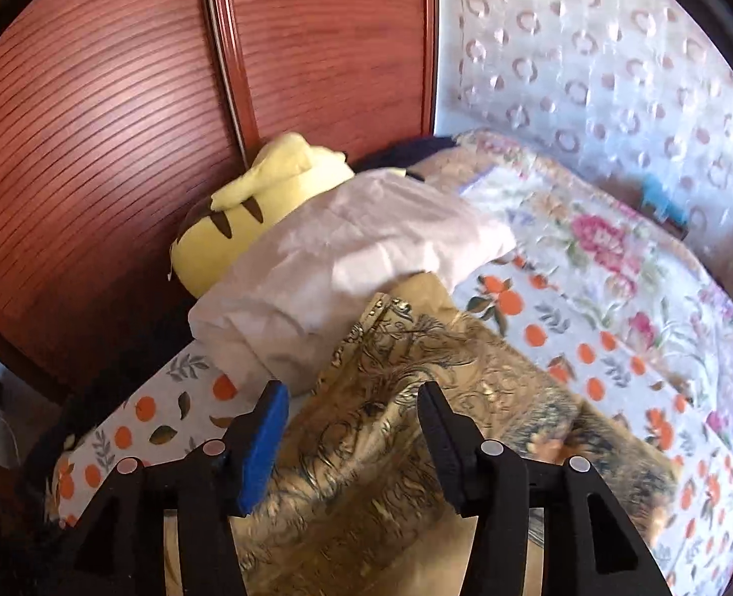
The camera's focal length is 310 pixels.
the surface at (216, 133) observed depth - 48.7 cm.
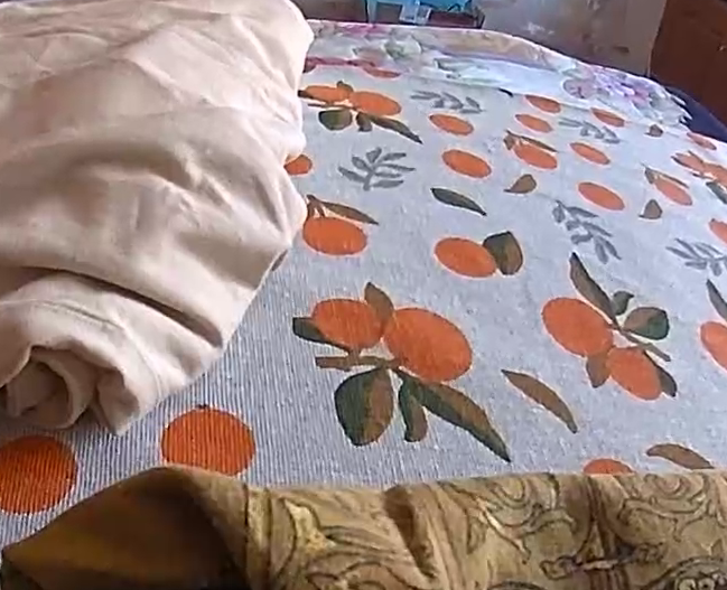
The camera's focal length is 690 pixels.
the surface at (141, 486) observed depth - 9.6 cm.
